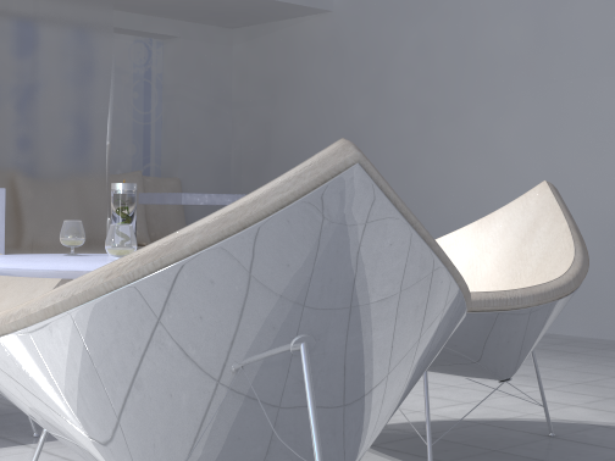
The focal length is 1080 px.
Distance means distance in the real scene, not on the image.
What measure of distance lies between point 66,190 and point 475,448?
261 centimetres

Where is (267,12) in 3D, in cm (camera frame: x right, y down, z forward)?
(-27, -148, 732)

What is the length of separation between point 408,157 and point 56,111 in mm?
2571

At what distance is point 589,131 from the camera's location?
6009 mm

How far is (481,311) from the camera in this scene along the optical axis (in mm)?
2618

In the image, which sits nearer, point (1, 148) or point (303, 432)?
point (303, 432)

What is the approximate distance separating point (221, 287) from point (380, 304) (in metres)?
0.26

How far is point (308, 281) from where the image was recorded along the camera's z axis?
1.52 meters

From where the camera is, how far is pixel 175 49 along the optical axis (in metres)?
7.65

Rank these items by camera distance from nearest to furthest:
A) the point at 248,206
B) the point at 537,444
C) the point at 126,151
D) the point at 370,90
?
the point at 248,206 < the point at 537,444 < the point at 370,90 < the point at 126,151

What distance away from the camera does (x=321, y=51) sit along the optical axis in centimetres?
736

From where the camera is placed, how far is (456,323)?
6.06 feet

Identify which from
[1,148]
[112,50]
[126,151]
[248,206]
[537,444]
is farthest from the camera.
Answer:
[126,151]

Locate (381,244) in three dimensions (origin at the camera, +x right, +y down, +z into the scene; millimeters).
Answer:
(103, 20, 1552)

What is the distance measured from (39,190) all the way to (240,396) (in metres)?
3.75

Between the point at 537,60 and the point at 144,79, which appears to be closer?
the point at 537,60

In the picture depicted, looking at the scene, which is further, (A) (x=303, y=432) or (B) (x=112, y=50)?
(B) (x=112, y=50)

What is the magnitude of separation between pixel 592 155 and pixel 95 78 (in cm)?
275

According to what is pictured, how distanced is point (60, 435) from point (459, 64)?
5250 millimetres

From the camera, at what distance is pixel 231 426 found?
1627mm

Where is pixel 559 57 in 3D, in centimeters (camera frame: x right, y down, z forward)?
(138, -95, 613)

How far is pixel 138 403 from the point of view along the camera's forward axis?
157 cm

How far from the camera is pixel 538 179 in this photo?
623 cm
